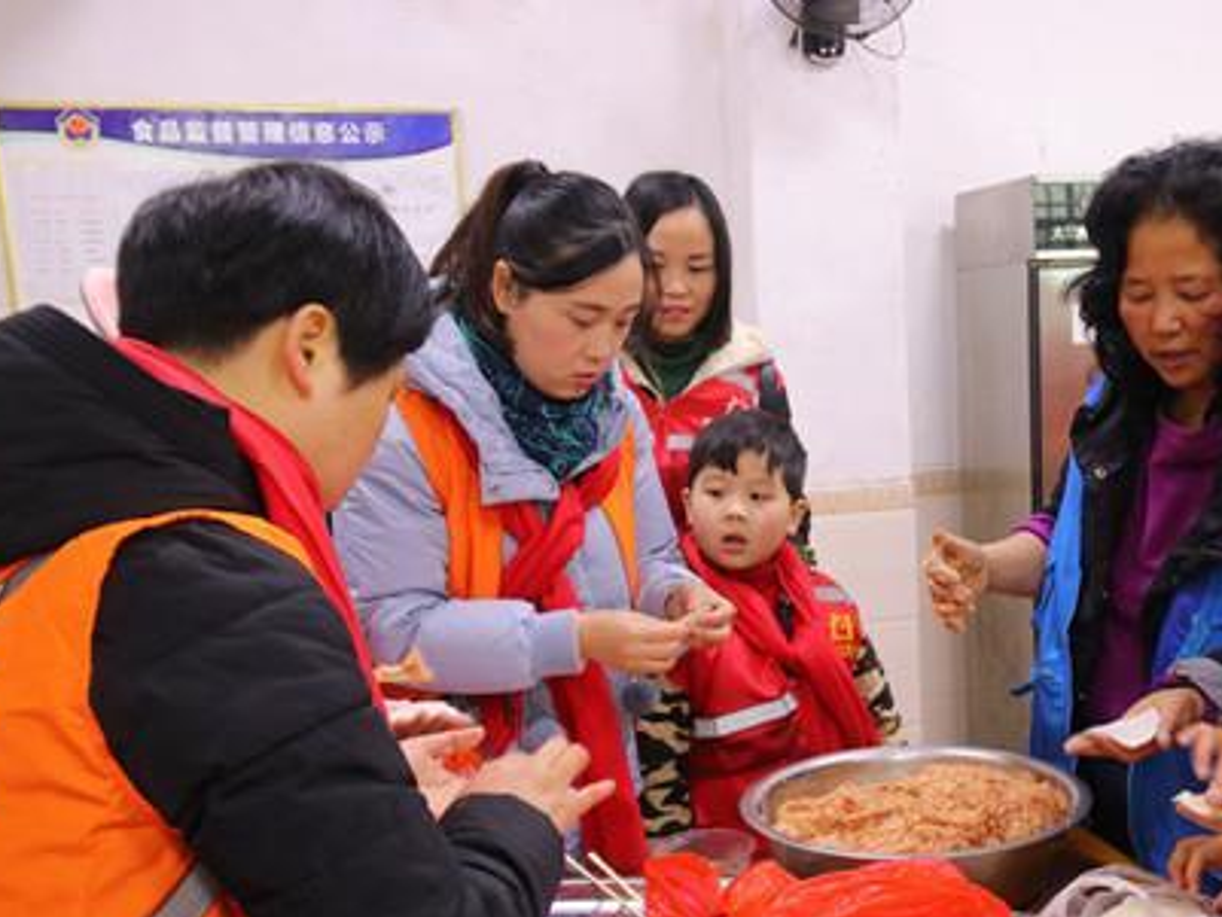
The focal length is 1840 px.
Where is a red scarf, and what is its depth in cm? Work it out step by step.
Position in the image: (583, 686)
Edges: (562, 488), (620, 869)
Size in the image = √((620 - 562)² + (869 - 488)²) = 385 px
Real size ≈ 54.1 cm
Distance from the camera = focal length · real size / size in the image = 1840 · 54.1 / 385 = 258.6 cm
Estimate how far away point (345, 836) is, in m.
1.454
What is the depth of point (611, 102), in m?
4.452
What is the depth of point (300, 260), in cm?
155.8
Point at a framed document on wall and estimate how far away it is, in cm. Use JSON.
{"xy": [187, 144], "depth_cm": 411.1}
